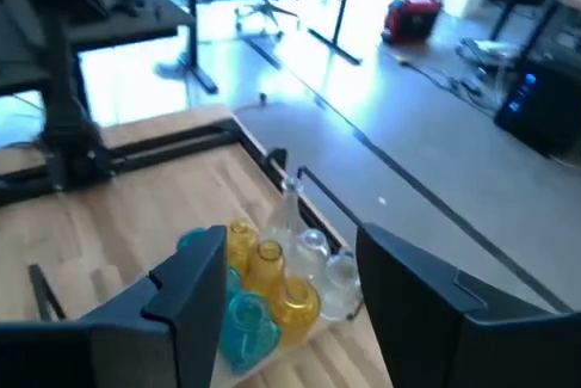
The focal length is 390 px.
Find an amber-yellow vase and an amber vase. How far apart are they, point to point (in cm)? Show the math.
Amber-yellow vase: pixel (295, 305), depth: about 49.2 cm
Amber vase: pixel (264, 277), depth: about 53.2 cm
Difference across the image: about 4.6 cm
Depth difference = 53.2 - 49.2 = 4.0 cm
Total distance = sqrt(difference across the image^2 + depth difference^2) = sqrt(4.6^2 + 4.0^2) = 6.1 cm
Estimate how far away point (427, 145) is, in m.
2.51
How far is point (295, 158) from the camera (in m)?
2.29
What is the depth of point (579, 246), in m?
1.96
